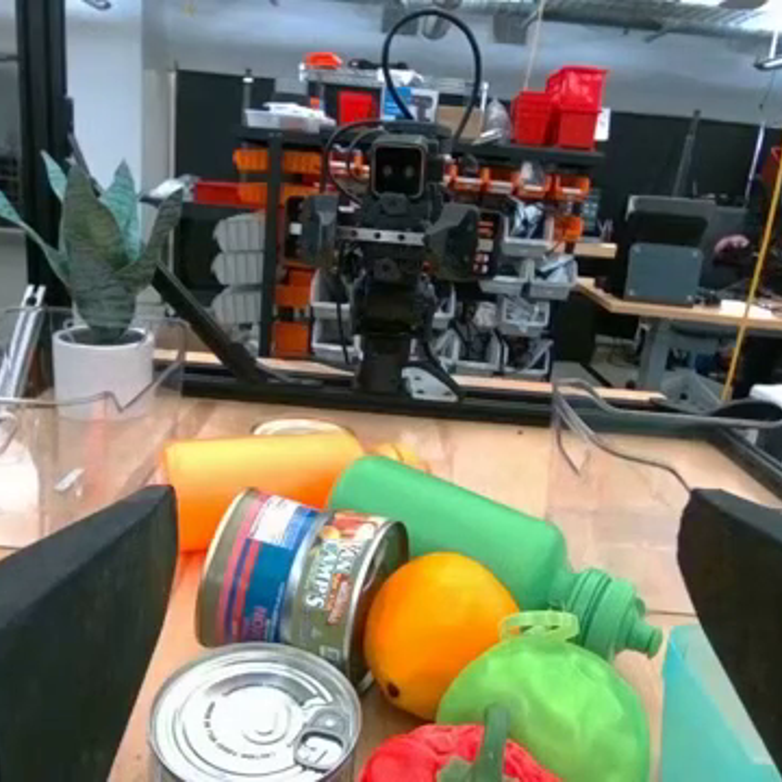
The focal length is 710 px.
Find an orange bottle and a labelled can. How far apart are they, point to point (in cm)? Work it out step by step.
Orange bottle: pixel (289, 465), depth ≈ 44.9 cm
Labelled can: pixel (255, 709), depth ≈ 28.7 cm
Difference across the image ≈ 8.4 cm
Depth difference = 44.9 - 28.7 = 16.2 cm
Distance = √(difference across the image² + depth difference²) = √(8.4² + 16.2²) = 18.2 cm
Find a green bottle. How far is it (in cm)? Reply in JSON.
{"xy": [457, 522], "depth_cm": 38.6}
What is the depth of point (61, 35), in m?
0.67
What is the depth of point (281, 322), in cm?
287.3
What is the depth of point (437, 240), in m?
0.56
